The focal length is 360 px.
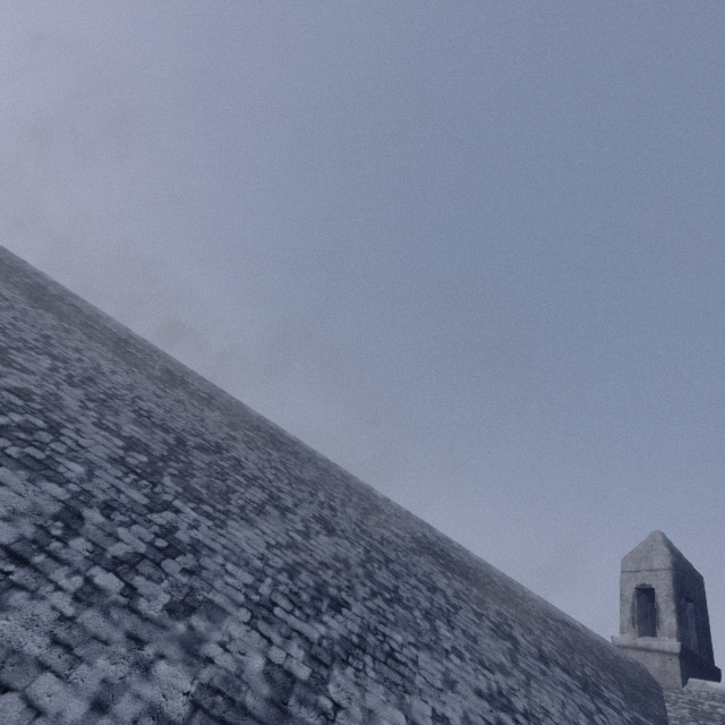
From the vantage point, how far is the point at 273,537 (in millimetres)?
5664

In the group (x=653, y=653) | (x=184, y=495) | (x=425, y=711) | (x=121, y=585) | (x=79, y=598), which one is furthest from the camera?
(x=653, y=653)

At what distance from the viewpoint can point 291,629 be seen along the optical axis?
4355 mm

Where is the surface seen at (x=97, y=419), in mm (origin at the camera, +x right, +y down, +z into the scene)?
(-4256, 920, 5832)

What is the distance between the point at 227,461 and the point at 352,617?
3.50 metres

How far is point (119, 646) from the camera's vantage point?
3.21m

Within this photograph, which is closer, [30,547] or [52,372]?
[30,547]

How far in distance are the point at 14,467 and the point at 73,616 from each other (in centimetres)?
202

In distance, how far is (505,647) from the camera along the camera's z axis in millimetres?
6602

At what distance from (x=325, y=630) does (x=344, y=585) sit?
100 cm

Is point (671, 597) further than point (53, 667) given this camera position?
Yes

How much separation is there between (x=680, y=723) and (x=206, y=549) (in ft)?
33.6

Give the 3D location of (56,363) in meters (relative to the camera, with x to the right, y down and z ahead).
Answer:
(-5.61, 0.01, 6.64)

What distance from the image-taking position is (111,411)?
6.24 m

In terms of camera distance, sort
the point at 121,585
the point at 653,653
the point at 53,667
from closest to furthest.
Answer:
the point at 53,667 < the point at 121,585 < the point at 653,653

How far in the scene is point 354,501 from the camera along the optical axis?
28.1 feet

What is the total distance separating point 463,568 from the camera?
8664 millimetres

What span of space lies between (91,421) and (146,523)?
7.34 feet

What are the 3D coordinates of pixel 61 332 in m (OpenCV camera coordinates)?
(-6.52, -0.65, 7.86)

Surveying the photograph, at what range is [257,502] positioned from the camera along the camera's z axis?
628 cm

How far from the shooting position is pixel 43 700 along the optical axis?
2.64 meters

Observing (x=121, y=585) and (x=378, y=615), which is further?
(x=378, y=615)

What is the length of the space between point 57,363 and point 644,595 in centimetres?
1639
